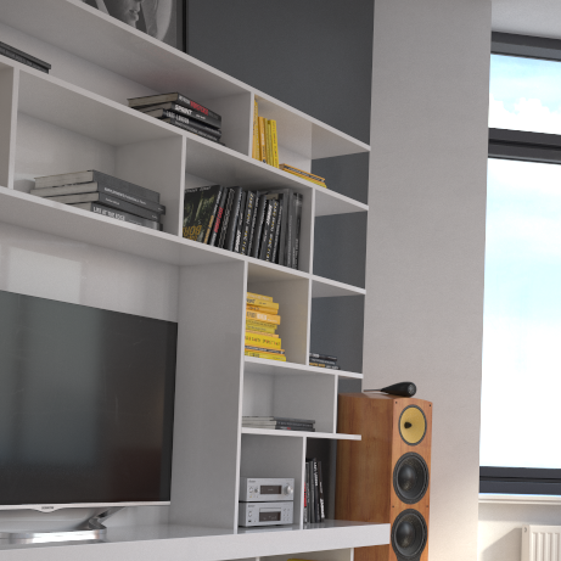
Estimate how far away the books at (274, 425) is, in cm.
414.1
